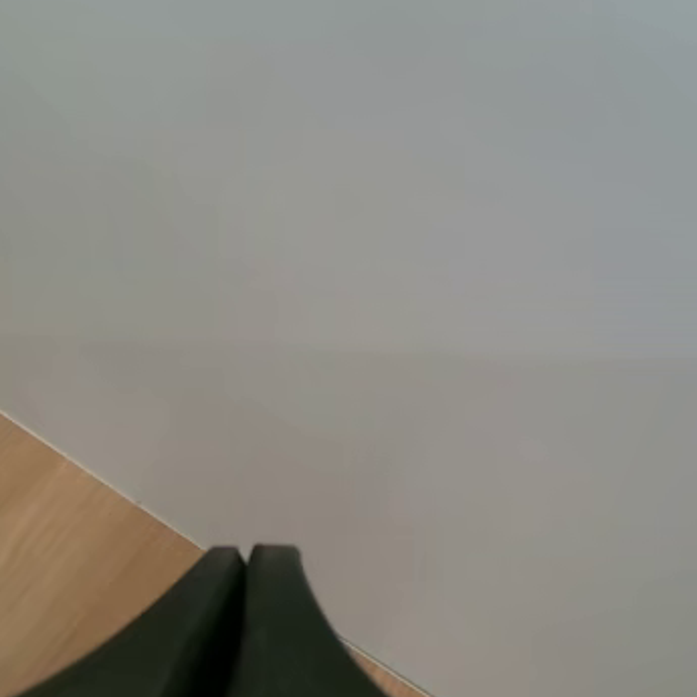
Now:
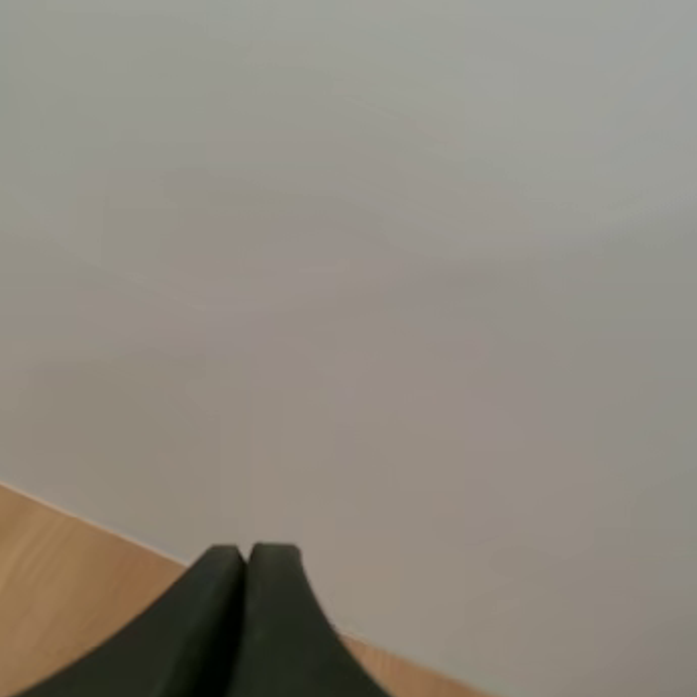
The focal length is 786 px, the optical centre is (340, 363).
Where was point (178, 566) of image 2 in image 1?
[195, 550]
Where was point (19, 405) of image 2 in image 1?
[44, 366]
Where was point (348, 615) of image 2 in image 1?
[362, 636]
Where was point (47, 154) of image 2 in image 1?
[76, 128]
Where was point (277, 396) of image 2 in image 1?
[314, 432]
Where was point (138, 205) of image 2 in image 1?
[176, 206]
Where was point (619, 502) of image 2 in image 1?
[681, 631]
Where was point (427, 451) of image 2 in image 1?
[471, 526]
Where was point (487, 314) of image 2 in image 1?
[571, 418]
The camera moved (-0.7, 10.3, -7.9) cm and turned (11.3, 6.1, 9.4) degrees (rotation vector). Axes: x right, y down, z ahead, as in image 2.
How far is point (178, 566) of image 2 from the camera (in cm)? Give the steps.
Same point in image 1: (195, 550)
Lens distortion: small
Corrected for the turn = (195, 550) rotated by (-11.3, -6.1, -9.4) degrees = (142, 762)
Parallax in y = 762 - 566 = 196 px
Pixels from centre = 762 - 363 = 399 px
Depth = (focal length · move down - pixels from centre · move ahead) / parallax = (786 · 10.3 - 399 · (-7.9)) / 196 = (8095.8 - (-3152.1)) / 196 = 11247.9 / 196 = 57.4 cm
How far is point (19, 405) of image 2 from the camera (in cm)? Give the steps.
Same point in image 1: (44, 366)
Lens distortion: small
Corrected for the turn = (44, 366) rotated by (-11.3, -6.1, -9.4) degrees = (-47, 587)
Parallax in y = 587 - 405 = 182 px
Pixels from centre = 587 - 363 = 224 px
Depth = (focal length · move down - pixels from centre · move ahead) / parallax = (786 · 10.3 - 224 · (-7.9)) / 182 = (8095.8 - (-1769.6)) / 182 = 9865.4 / 182 = 54.2 cm
